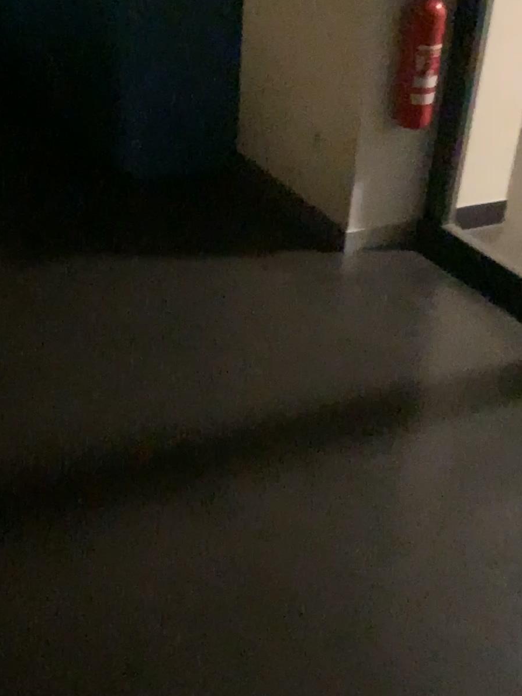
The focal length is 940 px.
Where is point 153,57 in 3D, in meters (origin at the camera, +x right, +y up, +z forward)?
(-0.43, 1.15, 3.76)

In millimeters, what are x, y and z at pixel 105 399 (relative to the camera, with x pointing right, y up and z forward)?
(-423, -140, 2524)

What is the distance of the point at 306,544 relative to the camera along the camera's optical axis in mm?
2070

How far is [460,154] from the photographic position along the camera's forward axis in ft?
10.9

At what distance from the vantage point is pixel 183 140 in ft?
13.0

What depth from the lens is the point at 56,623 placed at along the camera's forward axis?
182 cm

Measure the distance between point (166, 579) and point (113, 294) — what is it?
133 centimetres

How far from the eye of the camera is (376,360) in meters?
2.78

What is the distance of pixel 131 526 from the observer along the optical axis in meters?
2.09

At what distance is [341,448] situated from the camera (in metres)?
2.40

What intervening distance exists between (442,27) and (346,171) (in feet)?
1.81

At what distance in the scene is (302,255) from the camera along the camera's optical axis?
11.1ft

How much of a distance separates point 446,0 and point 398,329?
3.56ft

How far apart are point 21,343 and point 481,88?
1.78 metres

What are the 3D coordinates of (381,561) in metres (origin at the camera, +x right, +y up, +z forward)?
(0.26, -0.47, 2.03)

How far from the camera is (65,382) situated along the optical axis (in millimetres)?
2589

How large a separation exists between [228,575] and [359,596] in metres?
0.28
